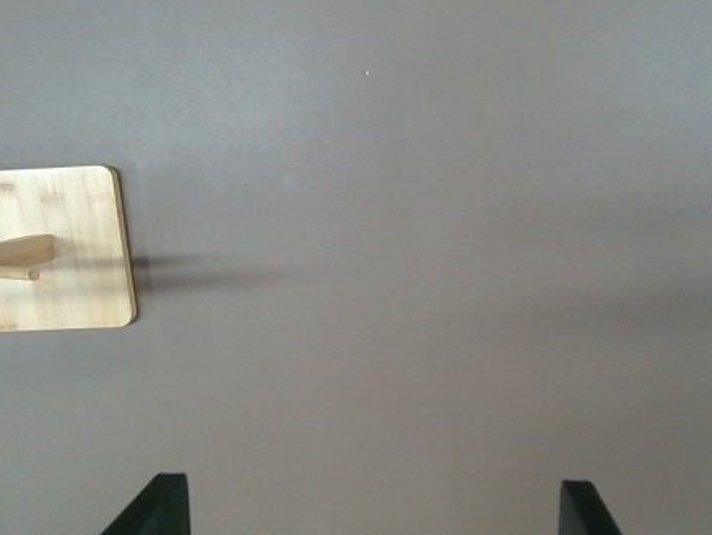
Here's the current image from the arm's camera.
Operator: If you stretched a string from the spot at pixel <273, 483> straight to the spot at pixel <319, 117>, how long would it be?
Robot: Approximately 38.4cm.
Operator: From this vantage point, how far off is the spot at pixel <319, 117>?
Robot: Approximately 60.6cm.
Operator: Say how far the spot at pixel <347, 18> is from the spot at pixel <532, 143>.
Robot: It's about 20.8cm.
